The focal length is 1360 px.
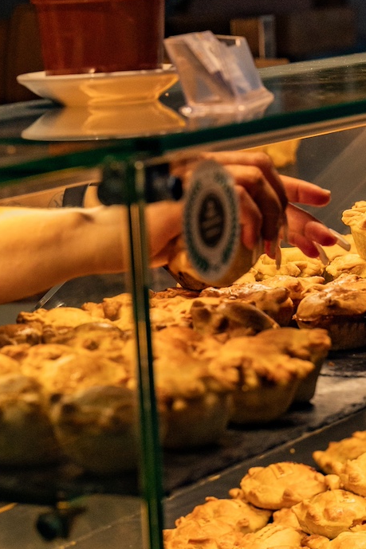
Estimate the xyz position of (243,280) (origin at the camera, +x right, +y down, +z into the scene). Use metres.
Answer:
(0.06, 0.01, 1.32)

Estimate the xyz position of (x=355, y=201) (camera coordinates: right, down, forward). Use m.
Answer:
(0.22, -0.09, 1.75)

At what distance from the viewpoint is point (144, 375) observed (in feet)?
3.49

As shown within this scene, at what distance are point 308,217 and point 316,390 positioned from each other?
26cm

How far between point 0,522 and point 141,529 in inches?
4.4

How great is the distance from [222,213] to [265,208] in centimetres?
10

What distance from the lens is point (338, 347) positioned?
57.7 inches

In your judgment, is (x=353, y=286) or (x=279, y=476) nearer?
(x=353, y=286)

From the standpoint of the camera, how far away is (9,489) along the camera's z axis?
1035mm

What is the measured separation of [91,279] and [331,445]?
112 cm

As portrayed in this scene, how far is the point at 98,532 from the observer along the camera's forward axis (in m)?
1.08

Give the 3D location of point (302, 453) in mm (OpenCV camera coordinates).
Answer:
(189, 283, 2131)

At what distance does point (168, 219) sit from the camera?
108cm

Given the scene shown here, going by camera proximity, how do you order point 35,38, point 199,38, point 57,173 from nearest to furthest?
point 57,173 < point 199,38 < point 35,38

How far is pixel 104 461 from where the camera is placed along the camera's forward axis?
1.05 metres

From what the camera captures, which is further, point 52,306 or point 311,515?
point 311,515

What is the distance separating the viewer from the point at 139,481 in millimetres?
1062

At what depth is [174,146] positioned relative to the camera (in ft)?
3.54

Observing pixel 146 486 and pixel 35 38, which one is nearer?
pixel 146 486

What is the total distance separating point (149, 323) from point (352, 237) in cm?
71

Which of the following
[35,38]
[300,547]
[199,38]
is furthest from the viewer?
[35,38]

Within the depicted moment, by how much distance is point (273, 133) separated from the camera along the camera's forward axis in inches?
47.2

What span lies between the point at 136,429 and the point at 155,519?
77 millimetres
